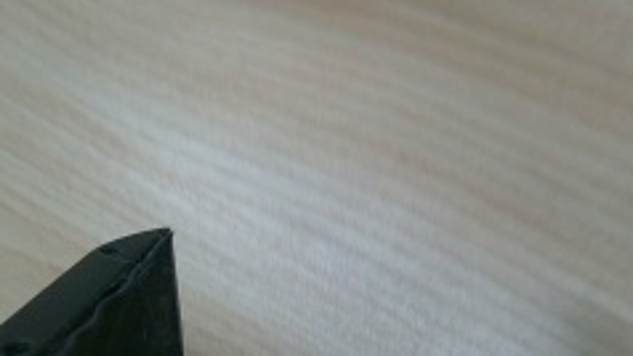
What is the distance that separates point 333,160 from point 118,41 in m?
0.07

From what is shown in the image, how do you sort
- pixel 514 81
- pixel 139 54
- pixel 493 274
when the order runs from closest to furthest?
1. pixel 493 274
2. pixel 514 81
3. pixel 139 54

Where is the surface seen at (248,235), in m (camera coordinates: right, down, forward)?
(-0.015, 0.013, 0.131)

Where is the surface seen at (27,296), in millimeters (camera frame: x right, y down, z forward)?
(-64, 27, 134)

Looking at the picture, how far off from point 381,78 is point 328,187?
0.112 feet

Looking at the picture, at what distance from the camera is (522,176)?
12.8cm

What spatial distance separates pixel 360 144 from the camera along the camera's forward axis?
14.0 centimetres

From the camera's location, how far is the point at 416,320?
0.381ft

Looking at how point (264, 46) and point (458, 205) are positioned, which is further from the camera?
point (264, 46)

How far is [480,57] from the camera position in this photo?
0.483 ft

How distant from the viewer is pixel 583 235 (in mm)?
118

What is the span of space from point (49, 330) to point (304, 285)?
65mm

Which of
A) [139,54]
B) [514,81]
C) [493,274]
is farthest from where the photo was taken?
[139,54]

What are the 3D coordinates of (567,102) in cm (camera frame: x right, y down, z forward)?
(6.1, -1.8, 13.6)

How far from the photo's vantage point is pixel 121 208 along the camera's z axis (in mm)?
142

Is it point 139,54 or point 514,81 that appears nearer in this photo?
point 514,81

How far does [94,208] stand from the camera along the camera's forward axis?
0.14 meters

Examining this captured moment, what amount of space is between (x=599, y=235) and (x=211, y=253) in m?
0.09

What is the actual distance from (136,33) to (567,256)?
0.13 meters

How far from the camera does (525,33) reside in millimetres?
149

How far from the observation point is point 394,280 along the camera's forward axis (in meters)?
0.12
